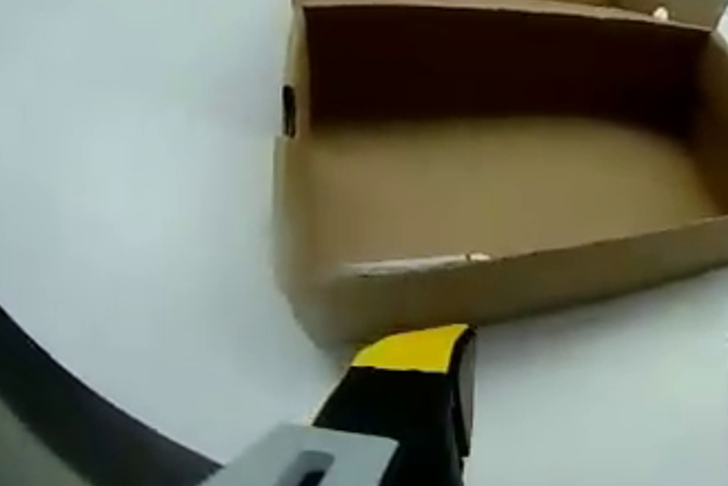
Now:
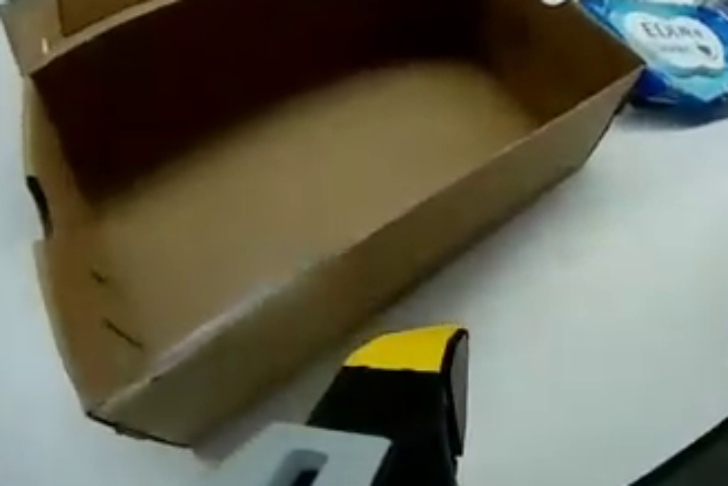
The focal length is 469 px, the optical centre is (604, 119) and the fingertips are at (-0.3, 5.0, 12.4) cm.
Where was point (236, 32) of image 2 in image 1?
[491, 49]
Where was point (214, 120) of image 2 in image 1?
[445, 109]
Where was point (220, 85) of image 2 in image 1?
[462, 84]
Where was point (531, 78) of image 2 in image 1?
[725, 172]
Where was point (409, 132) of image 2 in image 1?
[611, 181]
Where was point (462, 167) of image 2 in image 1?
[646, 226]
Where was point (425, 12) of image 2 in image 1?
[651, 87]
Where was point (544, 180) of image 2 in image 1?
[710, 260]
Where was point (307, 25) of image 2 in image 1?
[551, 65]
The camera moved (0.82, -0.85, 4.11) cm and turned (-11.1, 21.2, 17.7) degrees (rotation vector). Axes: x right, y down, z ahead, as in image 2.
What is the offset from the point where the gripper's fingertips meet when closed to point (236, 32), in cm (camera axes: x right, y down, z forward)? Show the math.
In image 1: (491, 49)
Lens distortion: too large to triangulate
Depth by eye ≈ 18.4 cm
Right of the camera ≈ -19.1 cm
Down from the camera ≈ -4.5 cm
Offset = (right, down, depth) - fingertips = (-19.1, -4.5, 18.4) - (-0.3, 5.0, 12.4) = (-18.8, -9.5, 6.0) cm
Between the fingers? no
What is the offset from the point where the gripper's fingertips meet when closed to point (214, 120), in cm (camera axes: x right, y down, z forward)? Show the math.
In image 1: (445, 109)
Lens distortion: too large to triangulate
Depth by eye ≈ 19.8 cm
Right of the camera ≈ -22.3 cm
Down from the camera ≈ 0.1 cm
Offset = (right, down, depth) - fingertips = (-22.3, 0.1, 19.8) - (-0.3, 5.0, 12.4) = (-22.0, -4.9, 7.4) cm
Between the fingers? no
